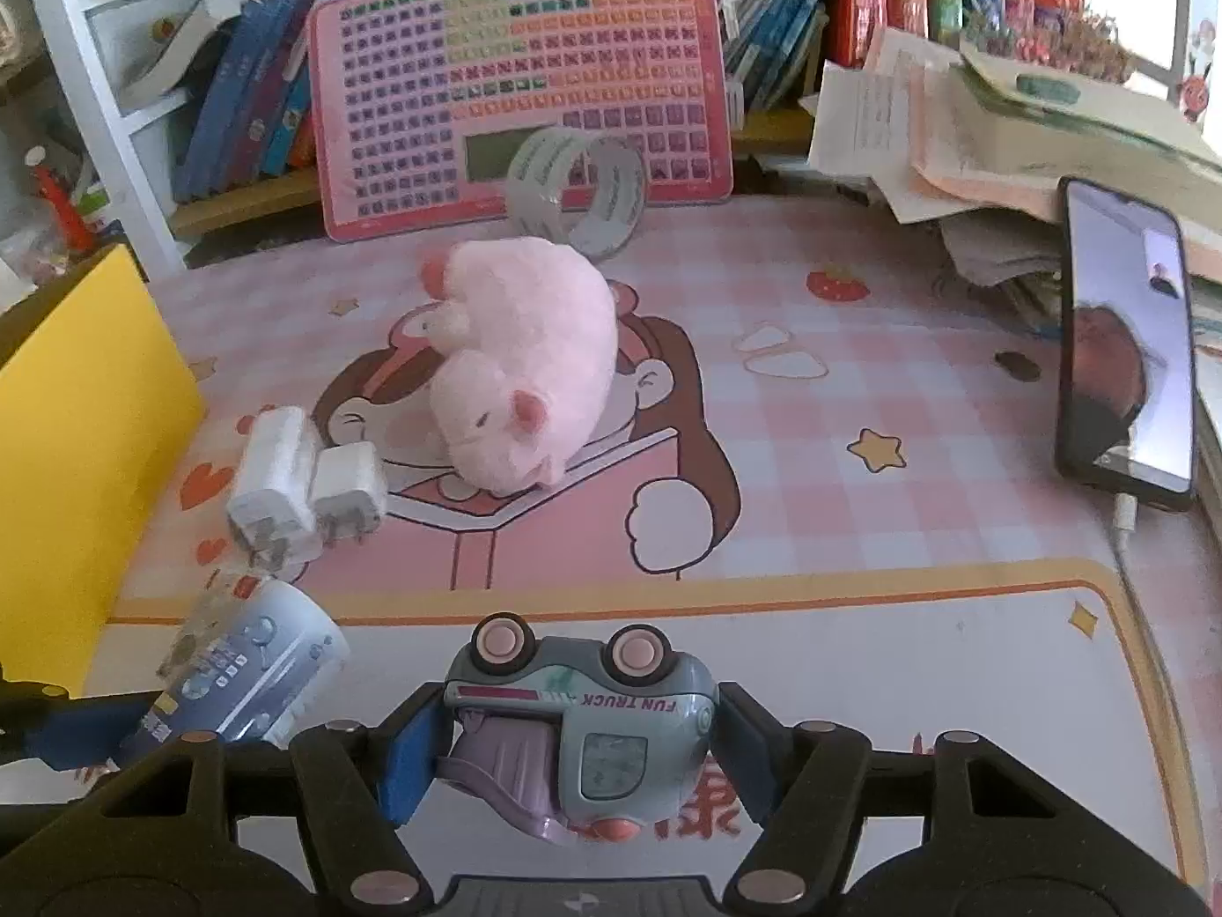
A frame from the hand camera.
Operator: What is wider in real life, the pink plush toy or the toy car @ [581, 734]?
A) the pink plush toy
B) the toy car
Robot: A
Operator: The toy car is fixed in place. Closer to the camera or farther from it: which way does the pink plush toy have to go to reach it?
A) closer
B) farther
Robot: A
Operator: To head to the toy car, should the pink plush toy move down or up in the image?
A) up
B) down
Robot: B
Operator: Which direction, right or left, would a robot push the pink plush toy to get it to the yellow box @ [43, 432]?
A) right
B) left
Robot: B
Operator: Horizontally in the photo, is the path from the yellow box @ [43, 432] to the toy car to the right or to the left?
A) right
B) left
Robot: A
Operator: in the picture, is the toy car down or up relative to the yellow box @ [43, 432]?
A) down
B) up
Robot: A
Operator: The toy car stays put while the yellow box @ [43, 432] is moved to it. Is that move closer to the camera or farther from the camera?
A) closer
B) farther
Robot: A
